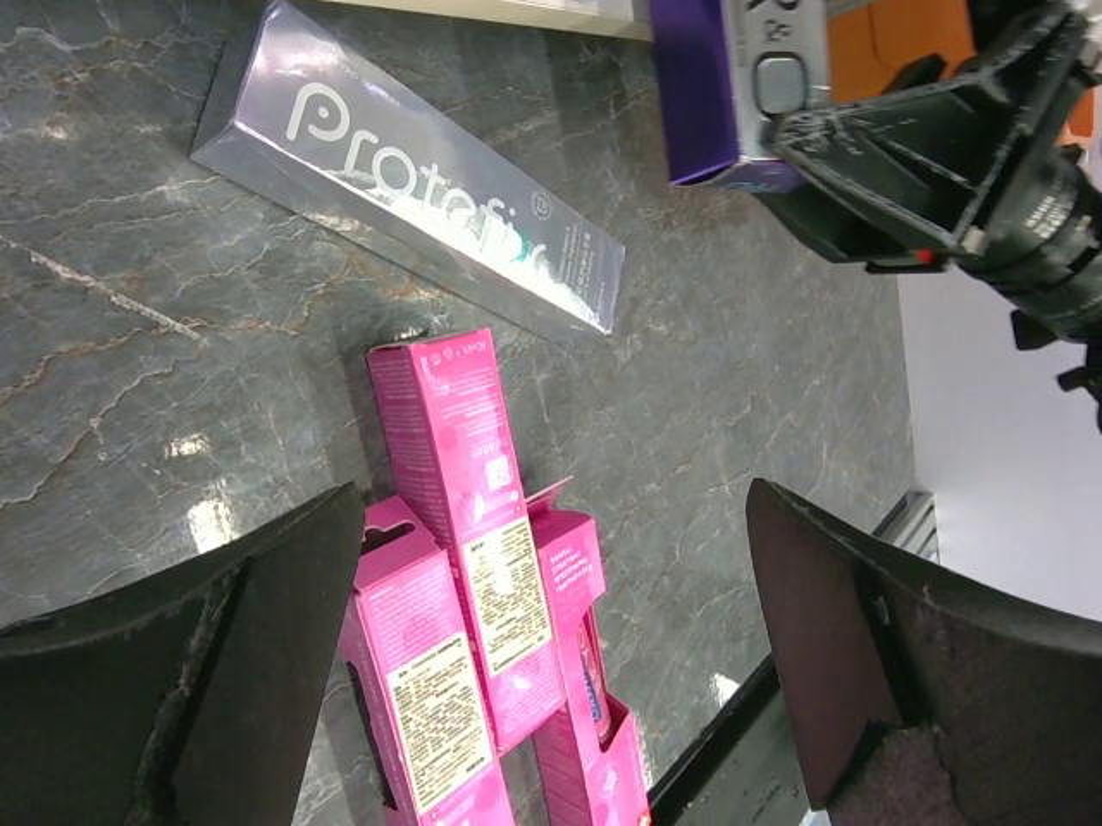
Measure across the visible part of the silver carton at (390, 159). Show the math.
Actual span ≈ 16.8 cm
Endpoints: (220, 70), (619, 280)
Span in the image = √((619 - 220)² + (280 - 70)²) = 451 px
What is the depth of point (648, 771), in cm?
38.0
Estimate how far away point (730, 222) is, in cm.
45.6
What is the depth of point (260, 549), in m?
0.10
